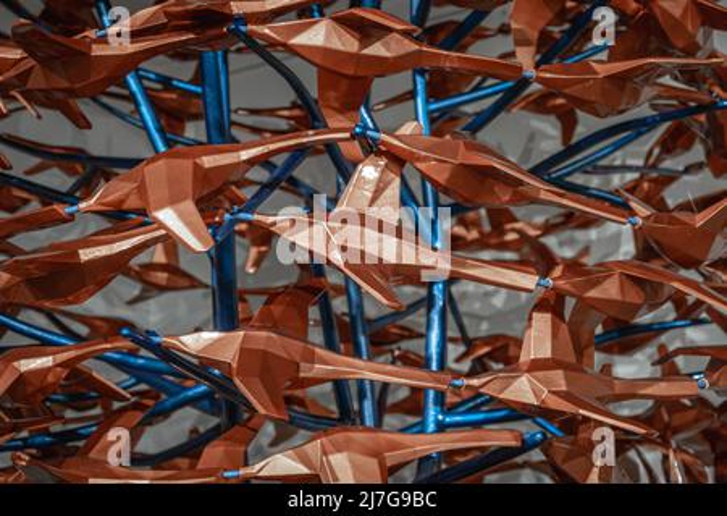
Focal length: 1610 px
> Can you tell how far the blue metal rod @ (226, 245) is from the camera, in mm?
Approximately 2550 mm.
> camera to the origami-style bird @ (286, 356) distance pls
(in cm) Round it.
Roughly 232 cm.
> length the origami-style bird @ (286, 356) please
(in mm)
That's around 421 mm.
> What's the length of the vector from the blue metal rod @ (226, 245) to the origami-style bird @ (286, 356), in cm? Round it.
About 30 cm.
